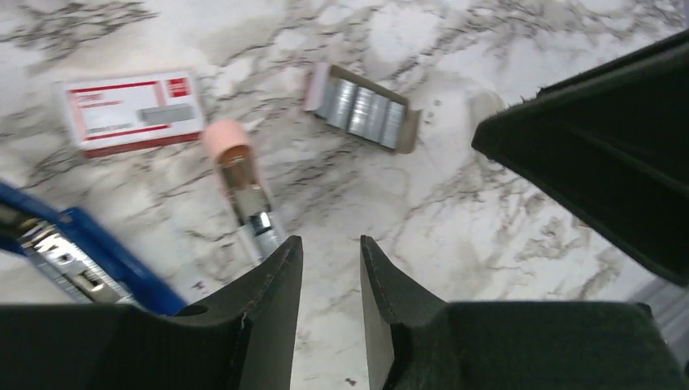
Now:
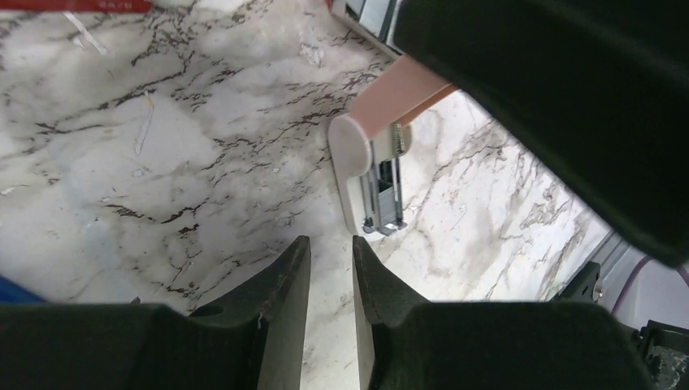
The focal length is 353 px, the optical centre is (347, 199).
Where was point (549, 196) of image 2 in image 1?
[550, 232]
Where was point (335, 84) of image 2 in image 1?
[316, 159]
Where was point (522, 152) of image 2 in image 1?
[505, 194]
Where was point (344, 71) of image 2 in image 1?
[323, 151]
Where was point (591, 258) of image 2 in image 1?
[641, 301]
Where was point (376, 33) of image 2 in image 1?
[338, 126]
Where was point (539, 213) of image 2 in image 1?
[540, 248]
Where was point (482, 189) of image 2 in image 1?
[459, 226]
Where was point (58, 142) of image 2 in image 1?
[168, 200]
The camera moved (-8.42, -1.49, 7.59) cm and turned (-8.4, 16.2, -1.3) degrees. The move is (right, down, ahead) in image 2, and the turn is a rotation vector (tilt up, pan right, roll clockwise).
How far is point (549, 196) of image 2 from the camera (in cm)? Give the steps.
Same point in image 1: (550, 232)
Lens distortion: small
With the camera's turn undone = (550, 232) rotated by (8.4, -16.2, 1.3) degrees = (432, 182)
Parallax in x = 432 - 549 = -117 px
Pixels from centre = 432 - 347 = 85 px
Depth = (focal length * move right - pixels from centre * move ahead) / parallax = (353 * (-8.42) - 85 * 7.59) / (-117) = (-2972.26 - 645.15) / (-117) = -3617.41 / (-117) = 30.9 cm
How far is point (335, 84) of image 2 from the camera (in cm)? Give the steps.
Same point in image 1: (316, 159)
Lens distortion: small
With the camera's turn undone = (316, 159) rotated by (8.4, -16.2, 1.3) degrees = (209, 98)
Parallax in x = 209 - 335 = -126 px
Pixels from centre = 209 - 347 = -138 px
Depth = (focal length * move right - pixels from centre * move ahead) / parallax = (353 * (-8.42) - (-138) * 7.59) / (-126) = (-2972.26 - (-1047.42)) / (-126) = -1924.84 / (-126) = 15.3 cm
